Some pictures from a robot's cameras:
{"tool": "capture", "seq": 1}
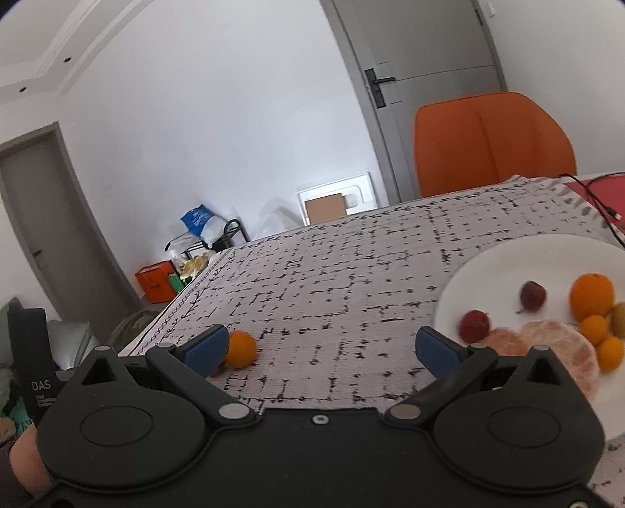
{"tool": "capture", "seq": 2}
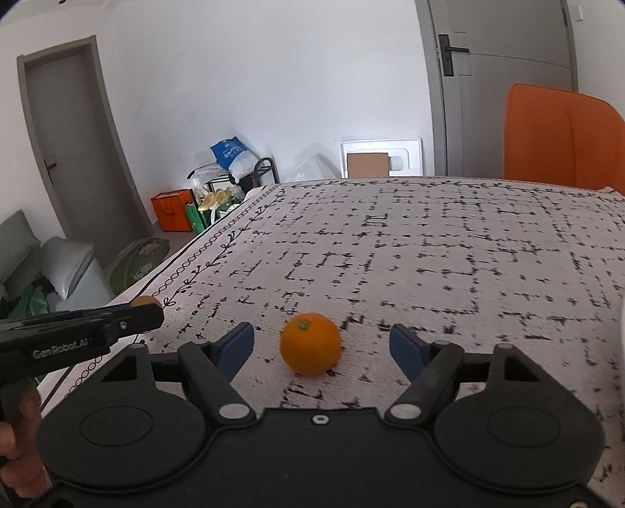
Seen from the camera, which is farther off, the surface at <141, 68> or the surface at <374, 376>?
The surface at <141, 68>.
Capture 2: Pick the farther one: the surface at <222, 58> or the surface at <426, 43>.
The surface at <222, 58>.
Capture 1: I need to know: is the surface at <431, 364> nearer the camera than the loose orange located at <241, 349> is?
Yes.
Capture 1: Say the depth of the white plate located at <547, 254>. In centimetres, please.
20.7 centimetres.
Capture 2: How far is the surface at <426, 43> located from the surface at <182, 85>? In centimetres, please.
164.6 centimetres.
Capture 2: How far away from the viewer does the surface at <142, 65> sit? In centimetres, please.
161.3 centimetres.
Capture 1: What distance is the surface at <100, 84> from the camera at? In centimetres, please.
156.8 centimetres.
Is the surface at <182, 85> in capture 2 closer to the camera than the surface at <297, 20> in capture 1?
No.
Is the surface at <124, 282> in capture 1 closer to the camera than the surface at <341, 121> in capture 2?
No.
